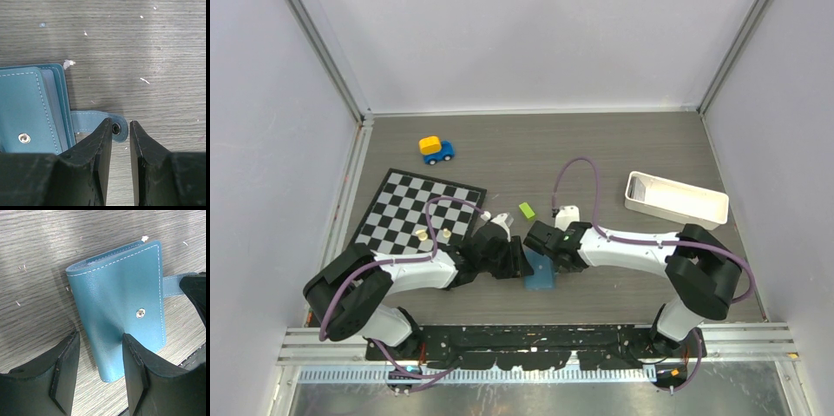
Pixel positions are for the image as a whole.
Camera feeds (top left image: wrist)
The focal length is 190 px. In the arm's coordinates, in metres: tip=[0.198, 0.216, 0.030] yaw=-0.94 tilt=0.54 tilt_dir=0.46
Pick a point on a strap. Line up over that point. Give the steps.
Strap: at (89, 119)
Spot straight below the gripper: (118, 115)
Error right in the image ~ -0.027 m
Error up in the image ~ -0.003 m
Image right, in the arm's axes = (cos(yaw), sin(yaw)) = (cos(-0.94), sin(-0.94)) = (0.590, -0.808)
Image up, in the arm's axes = (-sin(yaw), cos(yaw)) = (0.808, 0.590)
Move = error right * image right + error up * image up = -0.027 * (0.590, -0.808) + (-0.003) * (0.808, 0.590) = (-0.018, 0.020) m
Goal = tip + move = (0.198, 0.216) + (-0.018, 0.020) = (0.180, 0.236) m
Distance to move = sqrt((-0.018)**2 + 0.020**2) = 0.027 m
Lined up to begin with (within 0.02 m)? 0.027 >= 0.02, so no
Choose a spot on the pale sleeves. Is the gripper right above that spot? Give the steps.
Pale sleeves: at (52, 103)
Spot straight below the gripper: (118, 115)
Error right in the image ~ -0.050 m
Error up in the image ~ 0.021 m
Image right, in the arm's axes = (cos(yaw), sin(yaw)) = (cos(-0.94), sin(-0.94)) = (0.590, -0.808)
Image up, in the arm's axes = (-sin(yaw), cos(yaw)) = (0.808, 0.590)
Move = error right * image right + error up * image up = -0.050 * (0.590, -0.808) + 0.021 * (0.808, 0.590) = (-0.013, 0.053) m
Goal = tip + move = (0.198, 0.216) + (-0.013, 0.053) = (0.185, 0.269) m
Distance to move = sqrt((-0.013)**2 + 0.053**2) = 0.055 m
Lined up (within 0.02 m)? 0.055 >= 0.02, so no
